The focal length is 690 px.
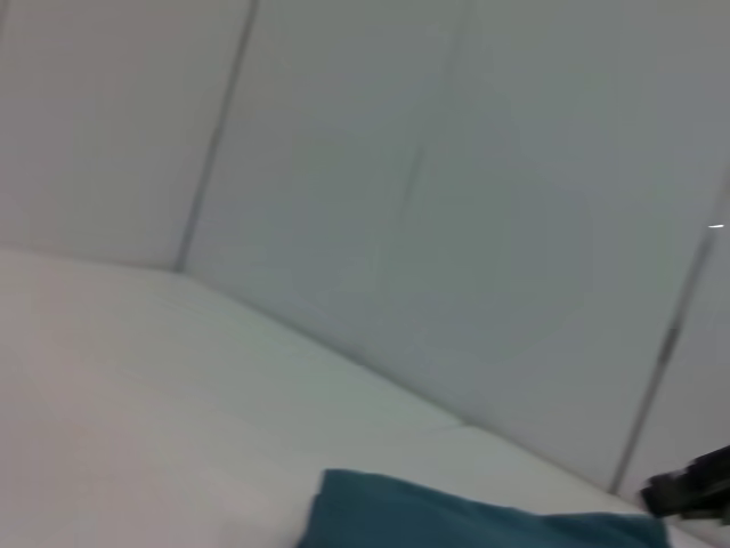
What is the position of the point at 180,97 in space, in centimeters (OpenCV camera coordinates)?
(-28.5, -29.3, 112.7)

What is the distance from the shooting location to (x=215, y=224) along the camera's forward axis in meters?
1.20

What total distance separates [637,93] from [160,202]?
74.2cm

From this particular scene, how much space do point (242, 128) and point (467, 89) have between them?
410 millimetres

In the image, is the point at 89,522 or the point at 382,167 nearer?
the point at 89,522

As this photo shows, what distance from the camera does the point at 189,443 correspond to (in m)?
0.54

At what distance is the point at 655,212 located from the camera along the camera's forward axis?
2.641 ft

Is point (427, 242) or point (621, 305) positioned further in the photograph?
point (427, 242)

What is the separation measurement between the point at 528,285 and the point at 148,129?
0.63 m

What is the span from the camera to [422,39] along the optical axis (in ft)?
3.31

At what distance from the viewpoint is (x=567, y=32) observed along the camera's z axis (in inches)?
34.95

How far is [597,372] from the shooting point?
2.703 ft

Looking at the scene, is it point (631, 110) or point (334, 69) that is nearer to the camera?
point (631, 110)

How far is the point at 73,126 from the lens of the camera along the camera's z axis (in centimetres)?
99.7

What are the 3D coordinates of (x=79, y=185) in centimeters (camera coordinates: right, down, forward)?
(-41.0, -13.8, 103.3)

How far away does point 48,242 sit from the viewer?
3.350 ft

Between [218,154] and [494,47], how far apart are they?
1.665ft
